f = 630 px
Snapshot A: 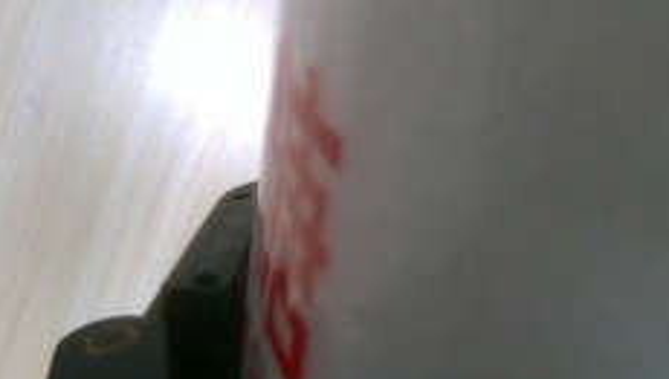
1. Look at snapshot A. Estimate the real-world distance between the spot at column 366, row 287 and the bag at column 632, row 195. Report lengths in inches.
approx. 1 inch
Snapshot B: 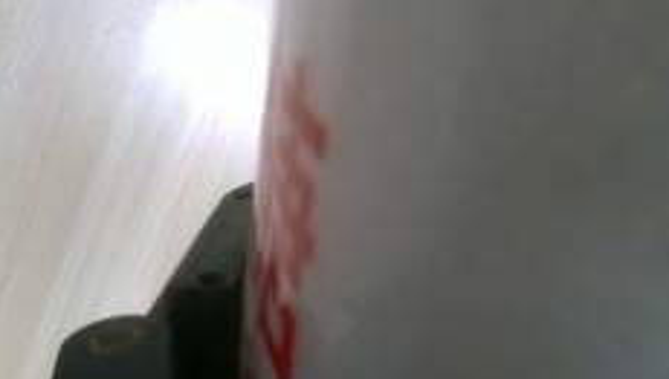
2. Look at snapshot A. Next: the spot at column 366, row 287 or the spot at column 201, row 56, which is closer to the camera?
the spot at column 366, row 287
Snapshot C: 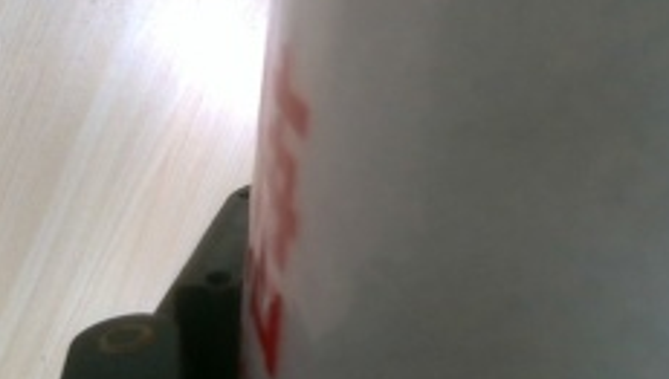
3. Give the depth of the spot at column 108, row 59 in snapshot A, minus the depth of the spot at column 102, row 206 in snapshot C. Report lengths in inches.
-2 inches
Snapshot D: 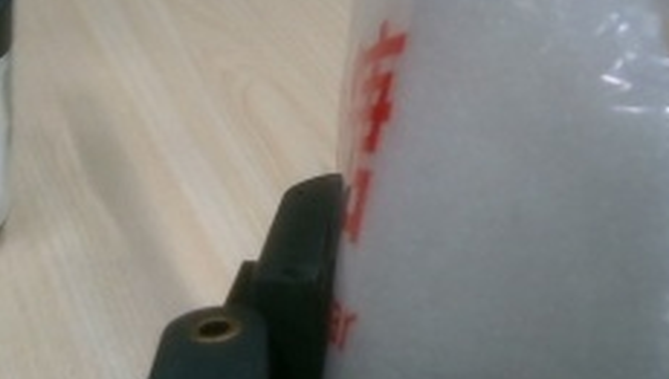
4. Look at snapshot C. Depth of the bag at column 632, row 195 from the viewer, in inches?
approx. 2 inches
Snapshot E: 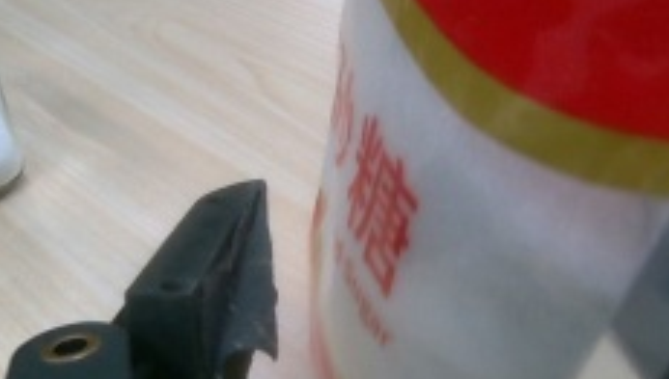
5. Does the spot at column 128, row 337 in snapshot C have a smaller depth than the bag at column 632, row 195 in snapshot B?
no
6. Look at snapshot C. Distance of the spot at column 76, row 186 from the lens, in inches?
approx. 10 inches
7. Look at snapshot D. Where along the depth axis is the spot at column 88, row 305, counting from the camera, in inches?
approx. 8 inches
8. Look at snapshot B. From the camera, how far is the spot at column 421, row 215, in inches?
approx. 2 inches
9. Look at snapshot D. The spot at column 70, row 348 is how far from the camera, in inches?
approx. 7 inches
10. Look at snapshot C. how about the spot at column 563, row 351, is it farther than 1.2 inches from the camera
yes
